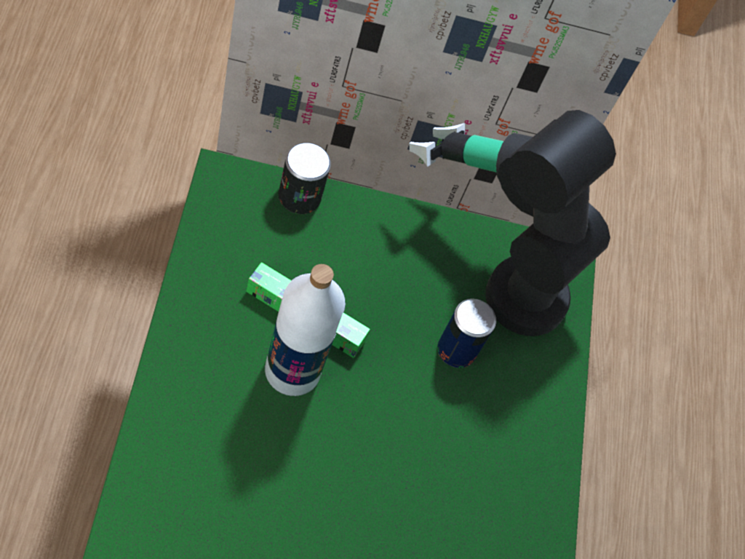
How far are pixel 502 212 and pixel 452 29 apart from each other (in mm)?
570

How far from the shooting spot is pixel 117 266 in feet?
8.44

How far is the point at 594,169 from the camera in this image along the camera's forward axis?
1.68 m

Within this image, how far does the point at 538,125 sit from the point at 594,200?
655 mm

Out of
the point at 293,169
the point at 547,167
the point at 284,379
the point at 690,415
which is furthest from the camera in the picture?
the point at 690,415

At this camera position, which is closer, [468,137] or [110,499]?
[110,499]

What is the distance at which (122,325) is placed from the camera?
8.229 ft

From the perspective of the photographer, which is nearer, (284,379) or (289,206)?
(284,379)

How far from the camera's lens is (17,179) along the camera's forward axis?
8.636 ft

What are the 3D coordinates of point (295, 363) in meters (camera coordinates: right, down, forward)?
(-0.112, 0.123, 1.724)

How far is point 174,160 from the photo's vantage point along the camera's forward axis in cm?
273.4

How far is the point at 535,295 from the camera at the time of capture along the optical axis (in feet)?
6.21

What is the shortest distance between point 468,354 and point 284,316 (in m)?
0.35

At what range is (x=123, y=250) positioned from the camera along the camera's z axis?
2596mm

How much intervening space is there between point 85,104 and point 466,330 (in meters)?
1.36

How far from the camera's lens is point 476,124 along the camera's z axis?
7.638ft

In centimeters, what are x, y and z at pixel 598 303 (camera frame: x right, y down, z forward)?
(53.0, 5.6, 276.2)
